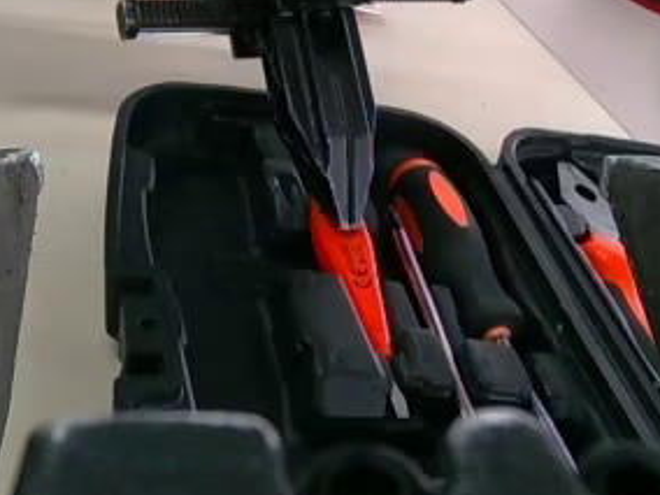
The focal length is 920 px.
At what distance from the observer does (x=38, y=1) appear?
1.280 feet

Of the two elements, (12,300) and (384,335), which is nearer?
(12,300)

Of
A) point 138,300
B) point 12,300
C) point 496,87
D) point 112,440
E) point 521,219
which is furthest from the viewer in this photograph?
point 496,87

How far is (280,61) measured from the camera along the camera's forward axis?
0.951 ft

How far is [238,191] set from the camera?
318mm

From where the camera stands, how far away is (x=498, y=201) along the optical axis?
335 millimetres

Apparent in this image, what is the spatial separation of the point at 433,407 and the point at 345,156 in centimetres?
8.3

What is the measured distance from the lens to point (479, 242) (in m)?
0.31

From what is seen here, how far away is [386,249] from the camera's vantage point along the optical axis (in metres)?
0.32

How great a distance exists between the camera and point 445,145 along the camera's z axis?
35.6 cm

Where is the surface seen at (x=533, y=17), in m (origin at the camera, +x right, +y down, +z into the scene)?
(0.124, -0.141, 0.557)

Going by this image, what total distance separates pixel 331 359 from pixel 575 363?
7.9 cm

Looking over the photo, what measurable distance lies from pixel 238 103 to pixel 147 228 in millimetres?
65

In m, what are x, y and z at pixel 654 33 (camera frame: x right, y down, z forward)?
(0.210, -0.139, 0.598)

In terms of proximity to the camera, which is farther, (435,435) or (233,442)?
(435,435)

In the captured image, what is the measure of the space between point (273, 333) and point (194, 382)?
33 mm

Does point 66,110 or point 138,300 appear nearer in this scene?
point 138,300

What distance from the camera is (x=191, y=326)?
26.4 centimetres

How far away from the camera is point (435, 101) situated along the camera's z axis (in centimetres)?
42.5

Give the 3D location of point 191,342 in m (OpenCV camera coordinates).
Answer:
(-0.039, 0.026, 0.259)

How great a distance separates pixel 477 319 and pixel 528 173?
3.88 inches

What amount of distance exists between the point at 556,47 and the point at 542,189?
19.5 centimetres

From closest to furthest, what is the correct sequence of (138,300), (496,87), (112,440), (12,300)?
(112,440), (12,300), (138,300), (496,87)
